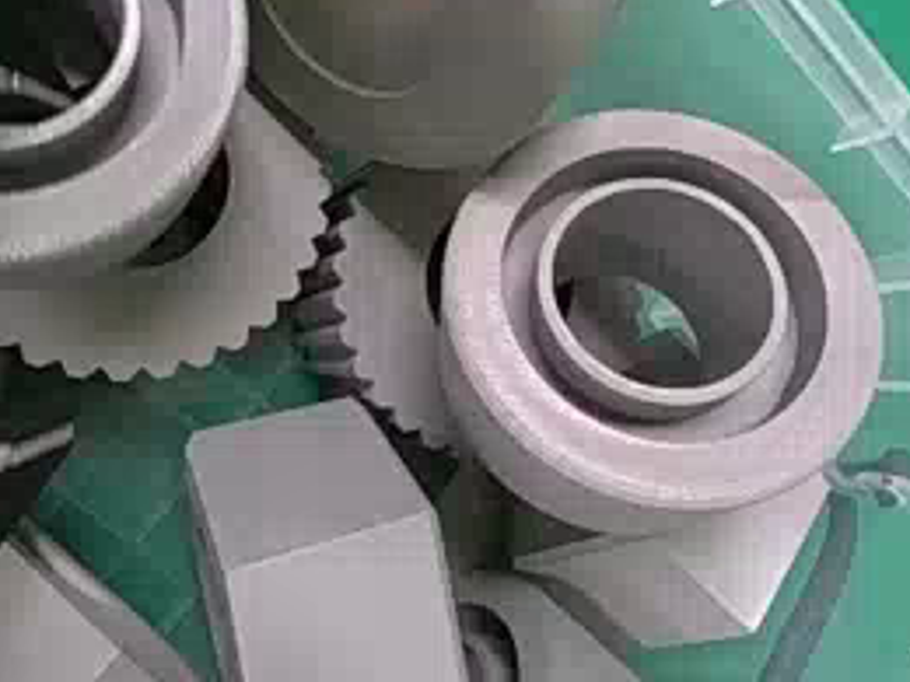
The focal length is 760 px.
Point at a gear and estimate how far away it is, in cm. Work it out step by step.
Pixel: (145, 320)
Endpoints: (33, 362), (320, 169)
Apparent size = sqrt((320 - 33)^2 + (362 - 169)^2) = 346 px
True size ≈ 8.9 cm
Depth = focal length * true size / apparent size = 760 * 8.9 / 346 = 19.5 cm
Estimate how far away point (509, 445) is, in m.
0.17
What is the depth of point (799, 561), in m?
0.22
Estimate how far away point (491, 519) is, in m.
0.26
